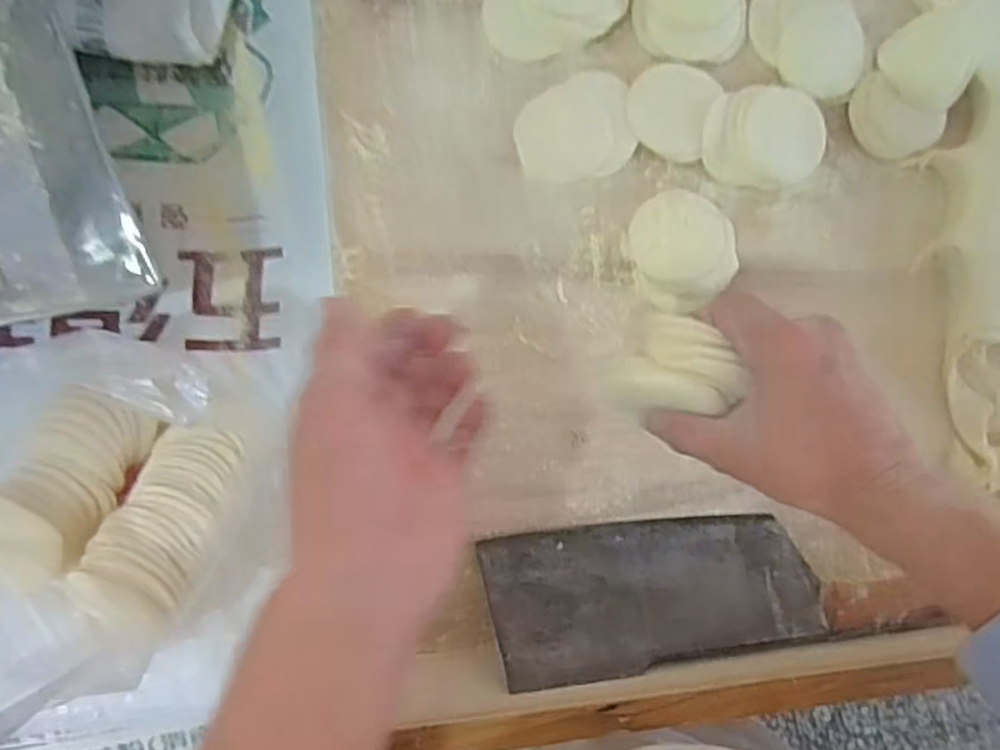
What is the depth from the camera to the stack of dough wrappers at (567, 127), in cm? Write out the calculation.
Opposite edges: (512, 138), (636, 139)
Real size parallel to the image plane ≈ 7.7 cm
Size in the image = sqrt((636 - 512)^2 + (139 - 138)^2) = 124 px
Focal length ≈ 740 px
Depth = focal length * real size / size in the image = 740 * 7.7 / 124 = 46.0 cm
